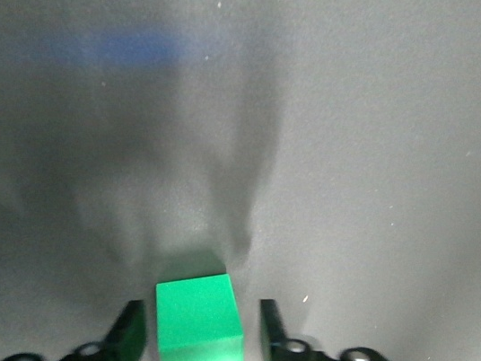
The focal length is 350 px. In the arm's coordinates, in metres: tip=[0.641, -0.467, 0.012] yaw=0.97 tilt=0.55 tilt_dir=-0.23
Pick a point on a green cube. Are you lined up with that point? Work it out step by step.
Green cube: at (196, 328)
Spot straight below the gripper: (202, 333)
Error right in the picture ≈ -0.004 m
Error up in the picture ≈ 0.024 m
Picture right, in the arm's axes = (cos(yaw), sin(yaw)) = (cos(0.97), sin(0.97)) = (0.565, 0.825)
Picture up, in the arm's axes = (-sin(yaw), cos(yaw)) = (-0.825, 0.565)
Move = error right · picture right + error up · picture up = -0.004 · (0.565, 0.825) + 0.024 · (-0.825, 0.565) = (-0.022, 0.010) m
New position = tip + move = (0.641, -0.467) + (-0.022, 0.010) = (0.619, -0.457) m
Distance to move = √((-0.022)² + 0.010²) = 0.024 m
Lined up (within 0.02 m)? 0.024 ≥ 0.02, so no
